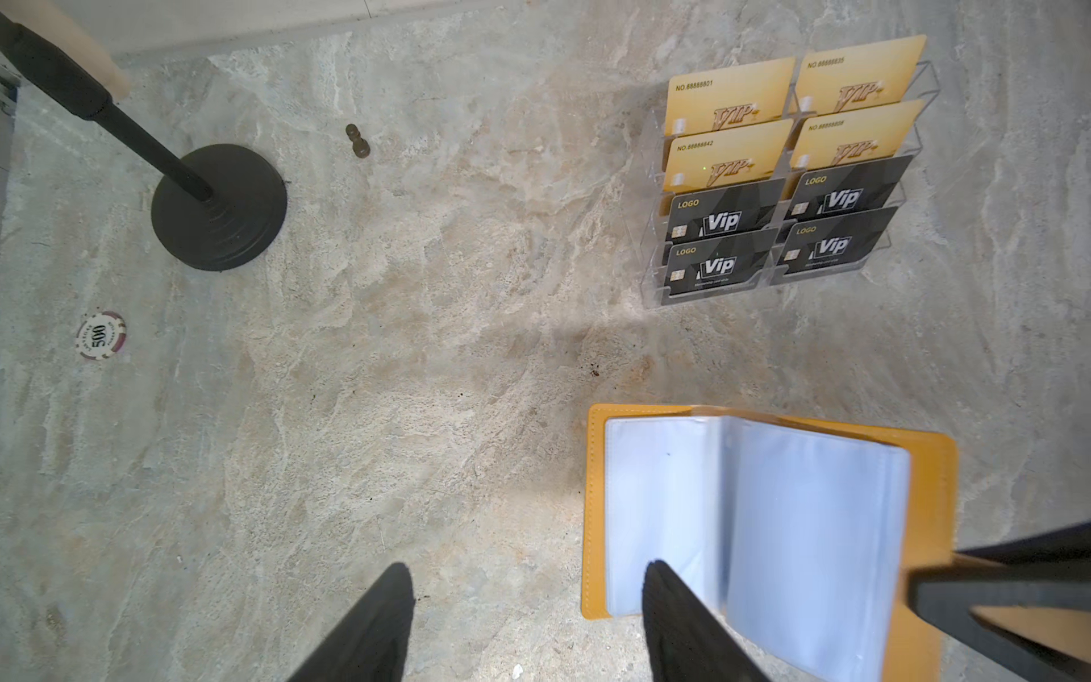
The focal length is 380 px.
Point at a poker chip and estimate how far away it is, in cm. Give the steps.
Pixel: (102, 335)
Opposite edges: (101, 312), (101, 360)
Apparent size = 360 − 312 = 48 px
True size ≈ 3.9 cm
Depth = focal length × true size / apparent size = 380 × 3.9 / 48 = 30.9 cm
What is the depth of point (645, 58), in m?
0.377
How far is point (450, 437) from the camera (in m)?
0.304
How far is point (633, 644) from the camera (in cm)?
27.4
